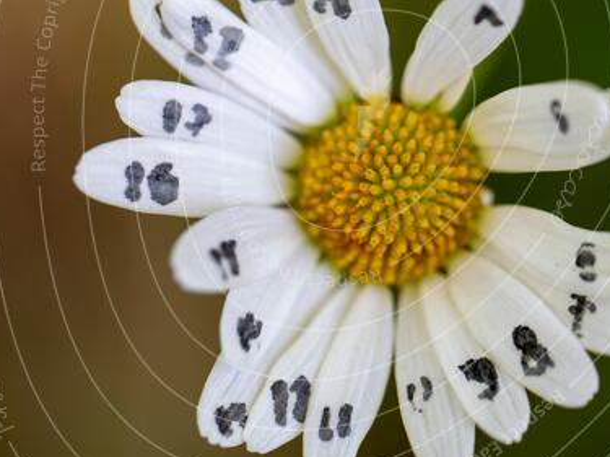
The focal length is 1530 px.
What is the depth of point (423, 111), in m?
0.108
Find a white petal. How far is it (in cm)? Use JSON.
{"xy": [176, 178], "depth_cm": 10.3}
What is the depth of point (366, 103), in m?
0.108
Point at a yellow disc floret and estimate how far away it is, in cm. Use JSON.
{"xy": [389, 191], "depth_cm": 10.7}
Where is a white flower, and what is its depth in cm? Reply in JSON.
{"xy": [368, 207], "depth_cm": 10.7}
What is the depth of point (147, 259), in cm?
12.8
